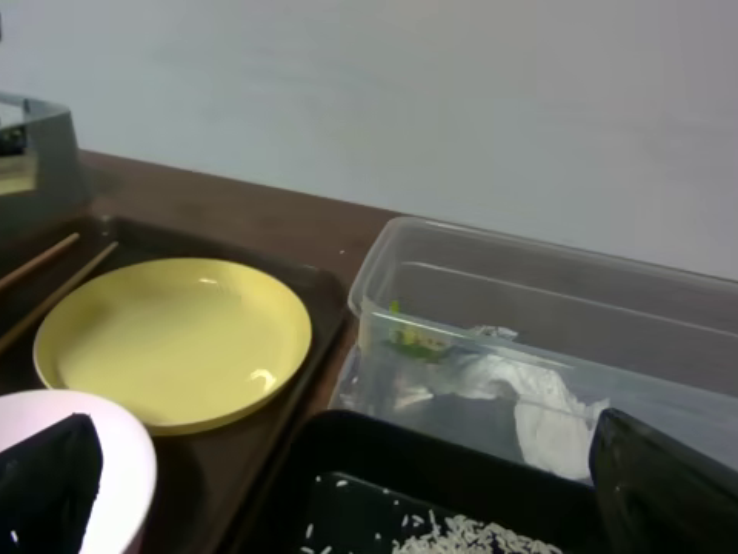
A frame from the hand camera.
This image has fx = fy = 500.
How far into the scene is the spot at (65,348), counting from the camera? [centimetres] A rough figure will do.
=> Around 33 cm.
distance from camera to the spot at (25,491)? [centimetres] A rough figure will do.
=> It's about 7 cm away.
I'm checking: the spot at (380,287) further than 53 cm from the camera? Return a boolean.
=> False
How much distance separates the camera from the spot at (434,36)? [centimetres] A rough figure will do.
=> Roughly 53 cm from the viewpoint.
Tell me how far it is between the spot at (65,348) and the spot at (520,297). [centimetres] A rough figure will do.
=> They're about 32 cm apart.
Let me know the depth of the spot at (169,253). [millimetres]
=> The spot at (169,253) sits about 460 mm away.
